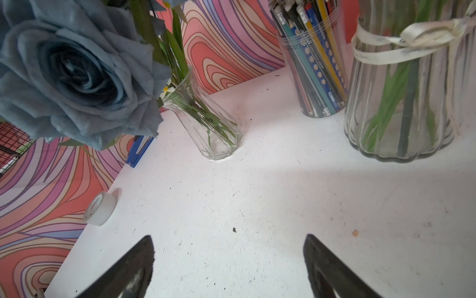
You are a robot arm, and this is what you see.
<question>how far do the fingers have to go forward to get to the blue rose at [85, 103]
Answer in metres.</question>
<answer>0.051 m</answer>
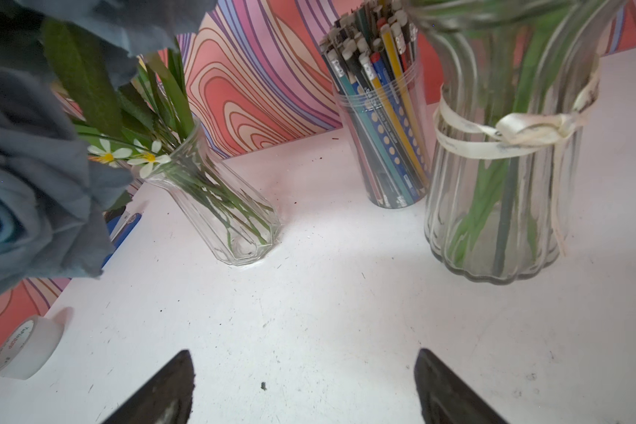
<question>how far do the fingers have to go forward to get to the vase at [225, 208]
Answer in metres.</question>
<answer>0.227 m</answer>
